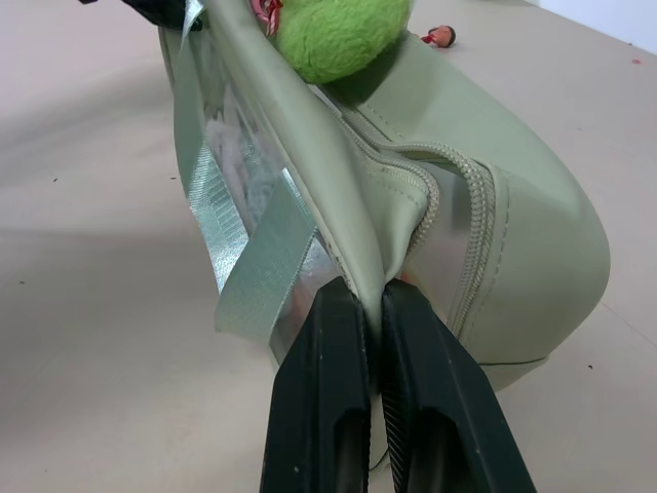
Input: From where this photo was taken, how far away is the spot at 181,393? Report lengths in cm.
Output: 21.1
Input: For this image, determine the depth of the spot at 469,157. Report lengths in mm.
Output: 97
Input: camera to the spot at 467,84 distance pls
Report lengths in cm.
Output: 12.5
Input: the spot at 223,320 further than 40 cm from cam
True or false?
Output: false
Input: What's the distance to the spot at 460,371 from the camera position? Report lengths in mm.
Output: 66
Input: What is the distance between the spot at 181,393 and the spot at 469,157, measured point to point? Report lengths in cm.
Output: 18.6
